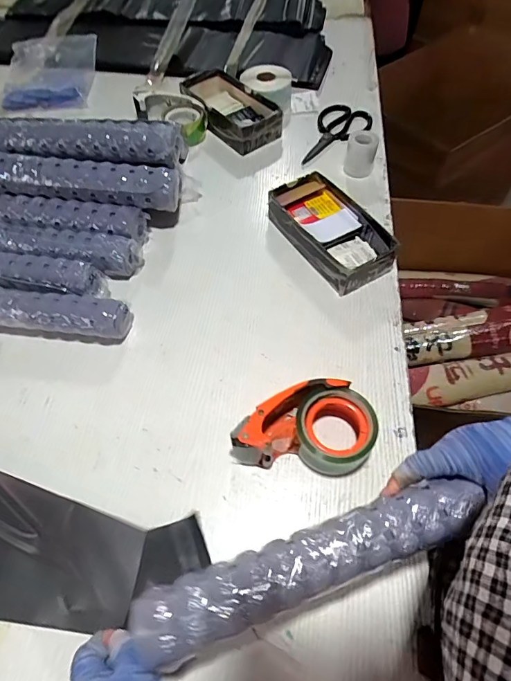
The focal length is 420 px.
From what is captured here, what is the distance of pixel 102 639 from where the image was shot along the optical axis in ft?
1.22

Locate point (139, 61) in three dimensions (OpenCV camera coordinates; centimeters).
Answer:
(-26.9, -64.7, 96.5)

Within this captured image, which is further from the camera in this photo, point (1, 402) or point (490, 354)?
point (490, 354)

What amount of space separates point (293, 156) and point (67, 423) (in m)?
0.62

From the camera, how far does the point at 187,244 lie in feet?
2.28

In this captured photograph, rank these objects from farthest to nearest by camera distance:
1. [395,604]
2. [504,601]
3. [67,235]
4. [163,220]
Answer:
[163,220] → [67,235] → [395,604] → [504,601]

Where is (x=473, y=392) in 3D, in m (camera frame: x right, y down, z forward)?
(0.529, 0.125, 1.006)

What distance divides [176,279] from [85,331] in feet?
0.53

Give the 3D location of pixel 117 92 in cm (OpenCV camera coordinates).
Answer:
(-32.3, -58.1, 97.4)

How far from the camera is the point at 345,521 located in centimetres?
38.2

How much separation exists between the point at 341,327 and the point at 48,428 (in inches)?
16.36

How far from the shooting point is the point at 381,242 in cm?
64.5

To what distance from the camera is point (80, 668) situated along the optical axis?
34.7 cm

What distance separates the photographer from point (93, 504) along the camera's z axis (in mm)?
468

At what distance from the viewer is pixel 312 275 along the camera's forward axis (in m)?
0.66

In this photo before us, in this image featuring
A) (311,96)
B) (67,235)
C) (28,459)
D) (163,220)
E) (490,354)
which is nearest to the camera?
(28,459)

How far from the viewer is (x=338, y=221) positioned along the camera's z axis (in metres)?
0.67

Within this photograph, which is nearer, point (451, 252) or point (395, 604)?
point (395, 604)

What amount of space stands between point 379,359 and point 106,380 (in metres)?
0.37

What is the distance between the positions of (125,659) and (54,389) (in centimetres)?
33.8

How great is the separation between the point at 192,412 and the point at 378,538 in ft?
0.88

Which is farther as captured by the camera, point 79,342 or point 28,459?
point 79,342

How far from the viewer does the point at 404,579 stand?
433mm
